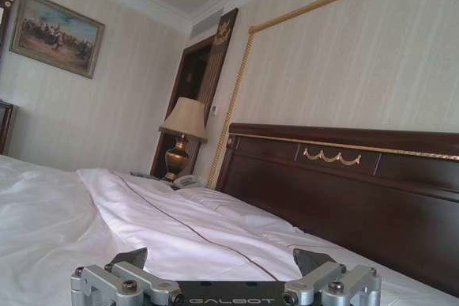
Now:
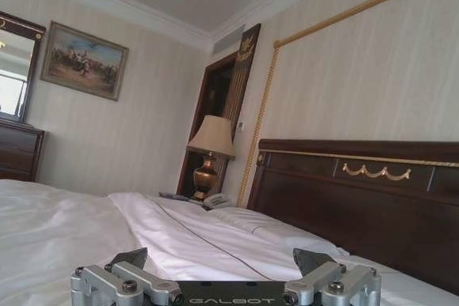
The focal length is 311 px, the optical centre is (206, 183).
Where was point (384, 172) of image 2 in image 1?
[338, 157]
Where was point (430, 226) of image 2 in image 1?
[373, 207]
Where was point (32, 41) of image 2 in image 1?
[1, 9]
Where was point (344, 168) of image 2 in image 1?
[305, 153]
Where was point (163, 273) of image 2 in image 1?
[116, 237]
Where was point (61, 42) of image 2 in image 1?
[32, 12]
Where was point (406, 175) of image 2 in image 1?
[357, 161]
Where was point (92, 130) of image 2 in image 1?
[65, 107]
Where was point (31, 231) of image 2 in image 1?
out of view
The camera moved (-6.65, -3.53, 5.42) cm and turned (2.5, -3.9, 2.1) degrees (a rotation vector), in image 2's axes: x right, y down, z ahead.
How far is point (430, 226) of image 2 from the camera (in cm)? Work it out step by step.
In image 1: (373, 207)
Lens distortion: small
With the camera's turn undone = (373, 207) rotated by (-2.5, 3.9, -2.1) degrees = (403, 215)
Shift in x = 403 − 430 = -27 px
Pixels from centre = 403 − 206 = 197 px
Depth = (focal length × move right − pixels from centre × move ahead) ÷ shift = (311 × (-6.65) − 197 × 5.42) ÷ (-27) = (-2068.15 − 1067.74) ÷ (-27) = -3135.89 ÷ (-27) = 116.1 cm
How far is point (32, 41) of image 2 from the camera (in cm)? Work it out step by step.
In image 1: (1, 9)
Lens distortion: small
With the camera's turn undone = (1, 9) rotated by (-2.5, 3.9, -2.1) degrees = (29, 40)
Shift in x = 29 − 32 = -3 px, too small to triangulate
Depth ≈ 306.2 cm
